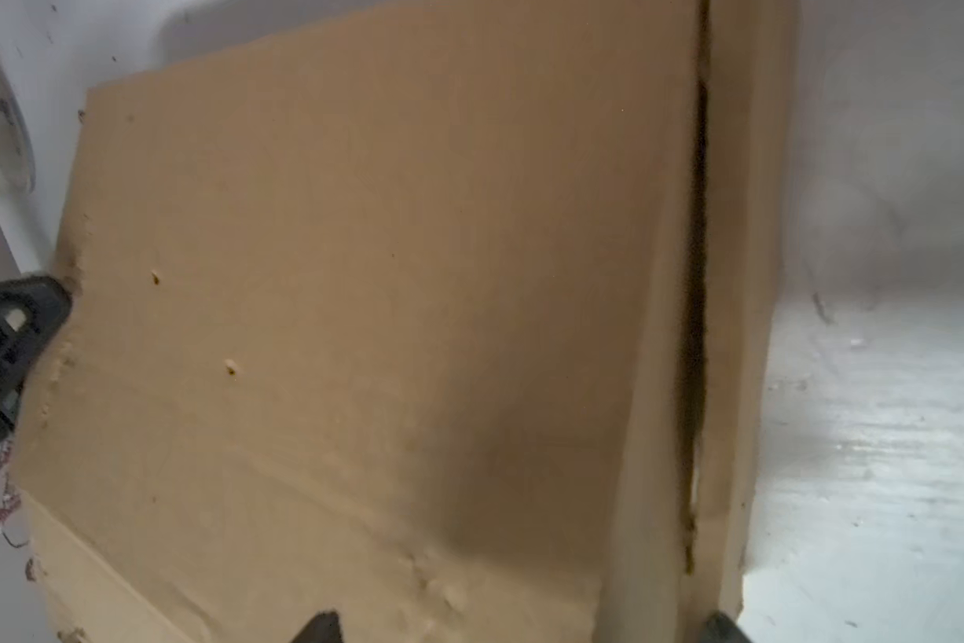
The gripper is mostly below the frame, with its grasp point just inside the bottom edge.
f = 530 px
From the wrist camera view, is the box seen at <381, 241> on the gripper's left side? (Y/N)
Y
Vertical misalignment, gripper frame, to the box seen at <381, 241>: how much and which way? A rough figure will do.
For the arm to point straight at the box seen at <381, 241>, its up/down shift in the gripper's own frame is 51mm up.
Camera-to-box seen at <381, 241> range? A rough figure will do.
Judging by eye, the box seen at <381, 241> is 120mm from the camera.
